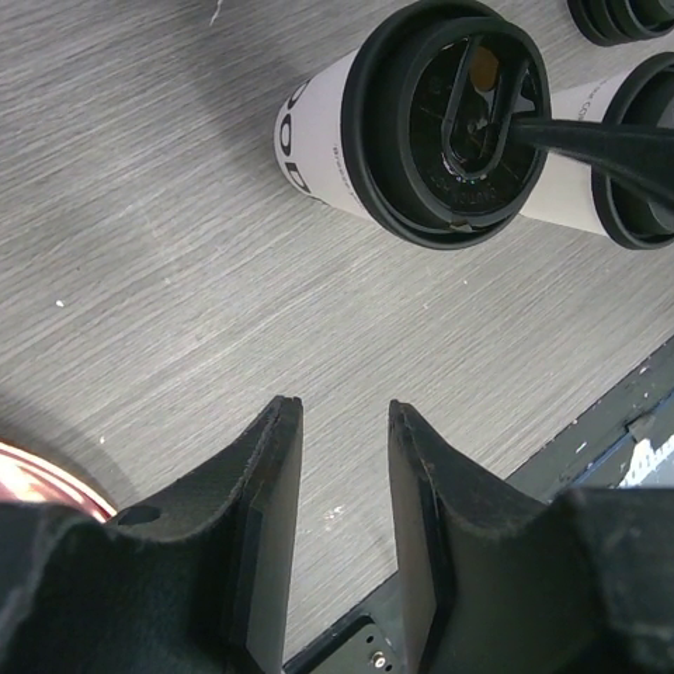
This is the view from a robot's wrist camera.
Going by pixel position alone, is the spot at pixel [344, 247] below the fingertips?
no
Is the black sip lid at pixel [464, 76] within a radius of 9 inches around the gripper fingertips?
yes
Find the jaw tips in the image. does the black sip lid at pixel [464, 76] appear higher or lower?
higher
